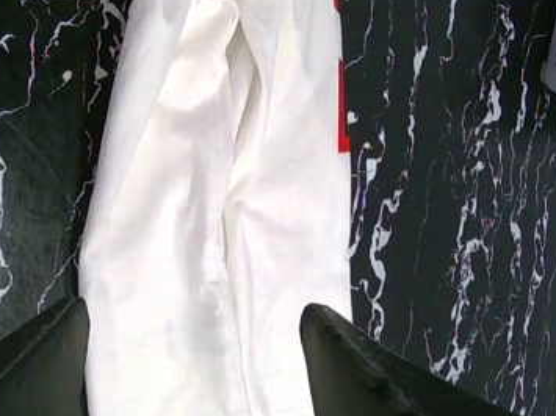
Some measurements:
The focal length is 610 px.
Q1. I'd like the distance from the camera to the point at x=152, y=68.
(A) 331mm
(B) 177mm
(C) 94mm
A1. (A)

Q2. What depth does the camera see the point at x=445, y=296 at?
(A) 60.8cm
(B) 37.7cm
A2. (A)

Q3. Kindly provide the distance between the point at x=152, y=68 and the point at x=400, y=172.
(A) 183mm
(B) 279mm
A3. (B)

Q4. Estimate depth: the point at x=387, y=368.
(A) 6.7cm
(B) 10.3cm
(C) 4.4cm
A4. (B)

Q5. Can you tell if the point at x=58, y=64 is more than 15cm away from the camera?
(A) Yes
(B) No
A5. (A)

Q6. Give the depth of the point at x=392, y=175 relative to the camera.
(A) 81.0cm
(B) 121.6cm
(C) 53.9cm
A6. (C)

